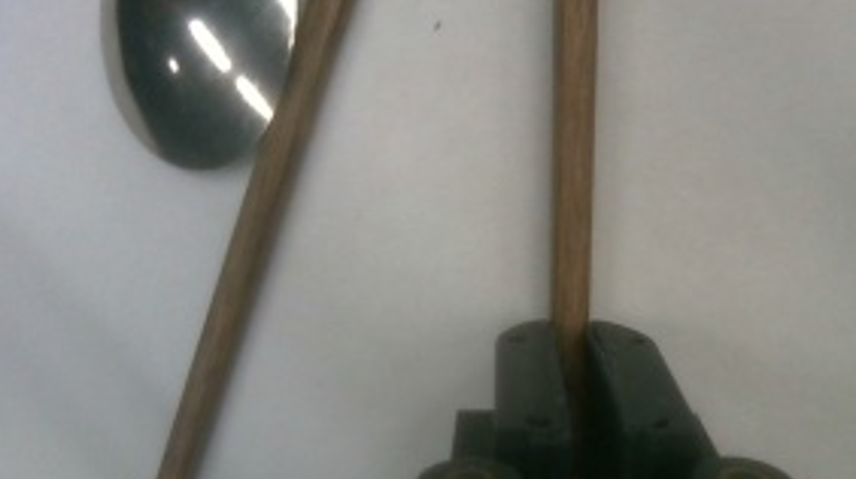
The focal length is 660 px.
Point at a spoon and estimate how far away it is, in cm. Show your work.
Location: (204, 19)
Endpoints: (110, 66), (283, 66)
Size in the image = 283 - 110 = 173 px
True size: about 3.0 cm
Distance = focal length * true size / size in the image = 660 * 3.0 / 173 = 11.4 cm
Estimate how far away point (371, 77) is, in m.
0.110
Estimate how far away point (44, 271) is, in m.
0.116
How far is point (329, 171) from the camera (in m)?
0.112
